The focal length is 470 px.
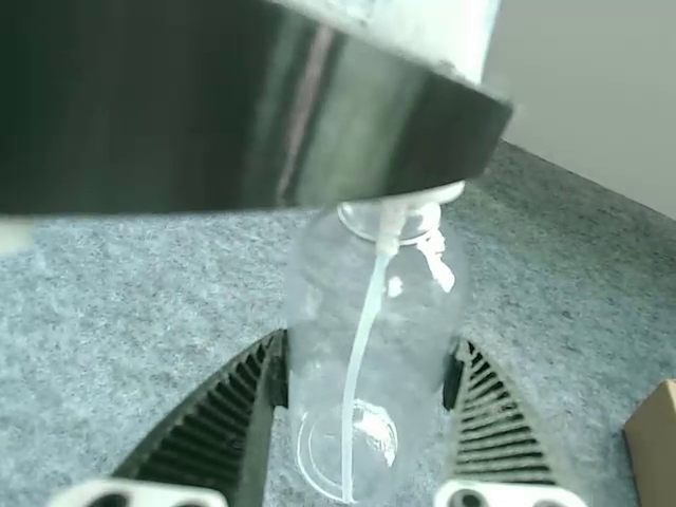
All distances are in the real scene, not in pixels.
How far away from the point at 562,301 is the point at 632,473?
11.0 cm

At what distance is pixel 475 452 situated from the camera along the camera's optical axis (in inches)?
3.53

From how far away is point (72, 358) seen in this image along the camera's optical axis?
0.729ft

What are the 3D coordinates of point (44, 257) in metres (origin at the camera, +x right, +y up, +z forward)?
(-0.170, -0.002, 0.265)

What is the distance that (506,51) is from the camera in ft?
1.434

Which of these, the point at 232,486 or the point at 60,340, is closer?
the point at 232,486

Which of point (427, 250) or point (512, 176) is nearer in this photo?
point (427, 250)

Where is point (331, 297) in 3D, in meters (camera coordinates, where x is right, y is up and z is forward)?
(-0.004, -0.010, 0.105)

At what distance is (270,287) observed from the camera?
27.5 cm

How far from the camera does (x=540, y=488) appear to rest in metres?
0.077

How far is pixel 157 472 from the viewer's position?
82 mm

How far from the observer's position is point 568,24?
396mm

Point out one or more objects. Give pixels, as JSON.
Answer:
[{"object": "clear bottle", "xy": [370, 297]}]

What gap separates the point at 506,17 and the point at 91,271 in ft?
1.285

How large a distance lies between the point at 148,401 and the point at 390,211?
172mm

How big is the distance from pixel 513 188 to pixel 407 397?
0.320 m

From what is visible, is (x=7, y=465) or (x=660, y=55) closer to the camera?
(x=7, y=465)

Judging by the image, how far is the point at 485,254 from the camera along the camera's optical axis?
33.1 cm
